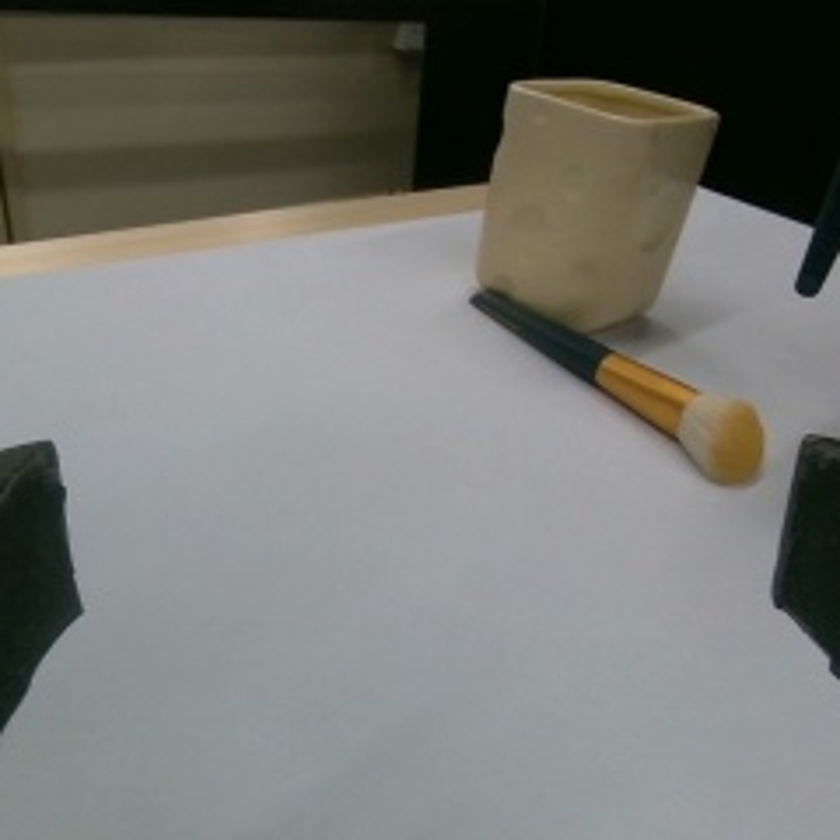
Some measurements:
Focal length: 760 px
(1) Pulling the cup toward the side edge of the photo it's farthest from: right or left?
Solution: left
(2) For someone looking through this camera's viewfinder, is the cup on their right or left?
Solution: right
